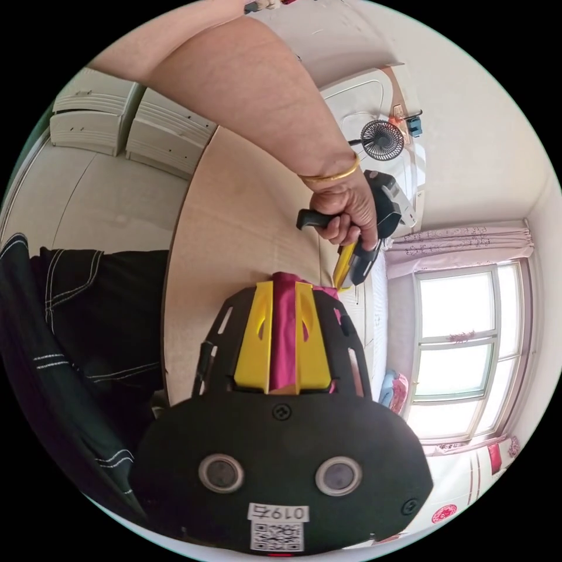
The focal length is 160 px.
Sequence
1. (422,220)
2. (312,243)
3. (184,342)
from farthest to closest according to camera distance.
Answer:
(422,220) → (312,243) → (184,342)

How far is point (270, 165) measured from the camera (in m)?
0.321

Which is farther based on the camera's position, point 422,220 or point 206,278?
point 422,220

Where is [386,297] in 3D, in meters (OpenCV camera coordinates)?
(1.926, 0.252, 2.630)

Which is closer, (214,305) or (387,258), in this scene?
(214,305)

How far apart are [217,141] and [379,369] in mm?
2597

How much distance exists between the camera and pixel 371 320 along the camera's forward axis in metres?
1.134

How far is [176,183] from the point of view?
973 millimetres

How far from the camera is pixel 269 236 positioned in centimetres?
29.7

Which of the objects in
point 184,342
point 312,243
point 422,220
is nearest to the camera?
point 184,342

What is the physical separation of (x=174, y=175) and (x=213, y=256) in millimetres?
1321

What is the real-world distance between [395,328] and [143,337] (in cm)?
365.5

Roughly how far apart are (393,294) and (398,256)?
29.52 inches

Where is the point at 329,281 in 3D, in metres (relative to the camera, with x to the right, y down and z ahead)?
(0.151, -0.008, 0.499)

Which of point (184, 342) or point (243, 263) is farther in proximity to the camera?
point (243, 263)

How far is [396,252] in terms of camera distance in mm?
2739

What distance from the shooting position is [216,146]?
0.699 feet

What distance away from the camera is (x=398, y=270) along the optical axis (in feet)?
8.855

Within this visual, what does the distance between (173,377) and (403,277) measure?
366.8 cm

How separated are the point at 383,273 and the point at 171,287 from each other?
2745 millimetres

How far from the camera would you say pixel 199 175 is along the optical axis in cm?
19.4

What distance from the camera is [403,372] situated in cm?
245.3

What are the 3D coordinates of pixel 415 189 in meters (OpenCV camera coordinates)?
(1.720, -1.201, 1.459)
